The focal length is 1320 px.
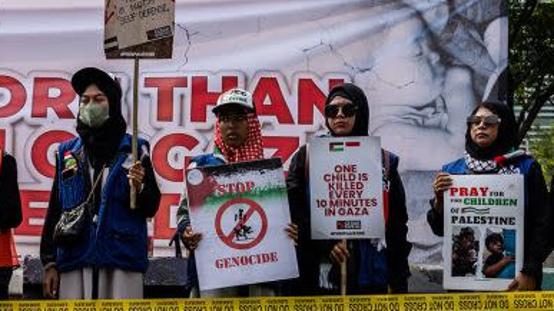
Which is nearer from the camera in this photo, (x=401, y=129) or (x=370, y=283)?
(x=370, y=283)

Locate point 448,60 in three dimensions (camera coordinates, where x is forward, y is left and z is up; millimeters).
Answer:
(8436, -1061, 584)

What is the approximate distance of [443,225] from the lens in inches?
266

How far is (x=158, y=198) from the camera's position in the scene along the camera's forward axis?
6.69 meters

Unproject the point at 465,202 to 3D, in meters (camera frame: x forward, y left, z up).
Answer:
(6.64, -0.92, -0.24)

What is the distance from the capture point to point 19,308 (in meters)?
6.32

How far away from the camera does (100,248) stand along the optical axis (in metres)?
6.61

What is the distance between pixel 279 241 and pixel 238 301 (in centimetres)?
36

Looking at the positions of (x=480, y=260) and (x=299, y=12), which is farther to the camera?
(x=299, y=12)

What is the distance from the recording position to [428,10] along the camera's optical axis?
334 inches

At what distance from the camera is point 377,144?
21.3 feet

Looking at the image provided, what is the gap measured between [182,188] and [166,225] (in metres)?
0.26

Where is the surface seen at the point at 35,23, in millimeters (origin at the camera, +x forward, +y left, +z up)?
(8496, 1561, 854)

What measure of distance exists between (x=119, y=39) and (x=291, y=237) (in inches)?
53.7

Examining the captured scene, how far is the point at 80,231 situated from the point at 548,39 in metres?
22.4

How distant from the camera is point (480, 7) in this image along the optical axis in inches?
333

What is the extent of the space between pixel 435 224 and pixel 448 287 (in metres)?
0.44

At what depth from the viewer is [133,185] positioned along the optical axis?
21.3 ft

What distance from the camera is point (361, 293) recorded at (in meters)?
6.68

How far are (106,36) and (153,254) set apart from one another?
77.1 inches

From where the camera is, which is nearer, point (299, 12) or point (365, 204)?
point (365, 204)
